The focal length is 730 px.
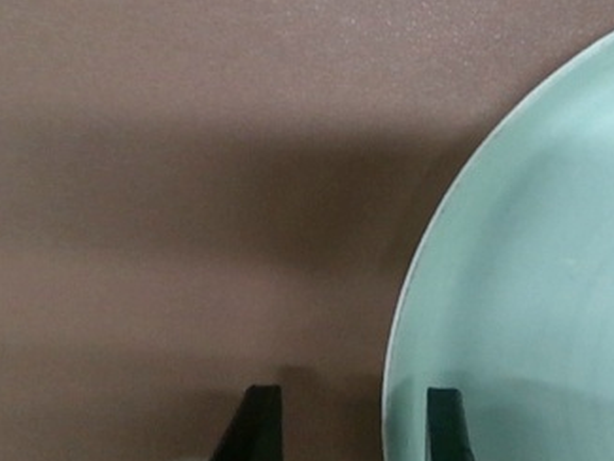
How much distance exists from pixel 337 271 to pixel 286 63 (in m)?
0.05

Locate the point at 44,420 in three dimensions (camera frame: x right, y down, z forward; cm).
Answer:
(-6.2, 4.5, 18.8)

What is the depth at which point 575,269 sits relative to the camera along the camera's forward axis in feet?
0.53

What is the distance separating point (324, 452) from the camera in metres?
0.18

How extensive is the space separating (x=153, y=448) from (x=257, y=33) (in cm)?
10.2

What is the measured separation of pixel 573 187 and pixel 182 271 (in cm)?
9.2

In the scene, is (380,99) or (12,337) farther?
(12,337)

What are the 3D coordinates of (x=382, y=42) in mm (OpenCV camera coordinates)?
(17, -42, 161)

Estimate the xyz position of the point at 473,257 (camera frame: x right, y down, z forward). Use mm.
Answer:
(37, 6, 161)

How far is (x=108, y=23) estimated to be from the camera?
16.8cm

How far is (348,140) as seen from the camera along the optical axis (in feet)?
0.55

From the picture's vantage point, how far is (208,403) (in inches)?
7.18

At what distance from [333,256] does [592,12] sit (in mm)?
81

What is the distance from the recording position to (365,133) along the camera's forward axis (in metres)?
0.17

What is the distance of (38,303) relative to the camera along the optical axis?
0.18 meters

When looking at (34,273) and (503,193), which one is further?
(34,273)

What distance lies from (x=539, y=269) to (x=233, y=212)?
0.07m

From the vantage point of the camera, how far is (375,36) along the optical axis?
16.1 centimetres

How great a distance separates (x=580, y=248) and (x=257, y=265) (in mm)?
74

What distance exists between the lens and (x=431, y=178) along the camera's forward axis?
166 mm
